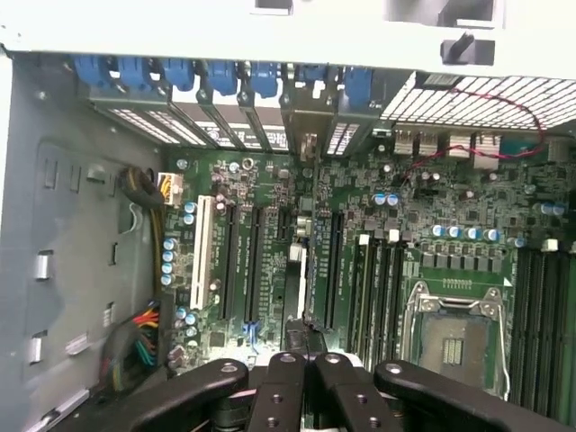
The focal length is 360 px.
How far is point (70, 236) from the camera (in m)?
0.181
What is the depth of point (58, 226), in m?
0.171
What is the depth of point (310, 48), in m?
0.127
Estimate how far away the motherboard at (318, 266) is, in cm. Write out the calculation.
Real size ~ 30.7 cm
Edge pixels: (163, 258), (567, 281)
Size in the image = sqrt((567 - 163)**2 + (281 - 258)**2) = 405 px
Distance from the camera = focal length * real size / size in the image = 360 * 30.7 / 405 = 27.3 cm
